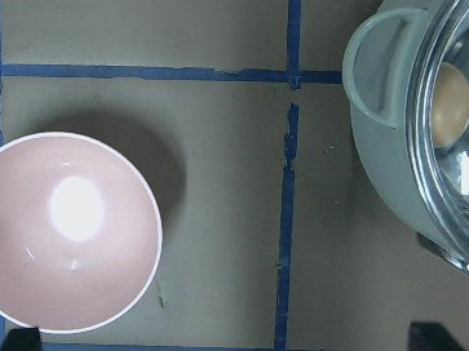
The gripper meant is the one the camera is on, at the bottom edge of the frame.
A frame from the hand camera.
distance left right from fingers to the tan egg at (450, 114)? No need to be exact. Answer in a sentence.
The left-right offset of the tan egg at (450, 114) with respect to the end effector is 7 inches to the right.
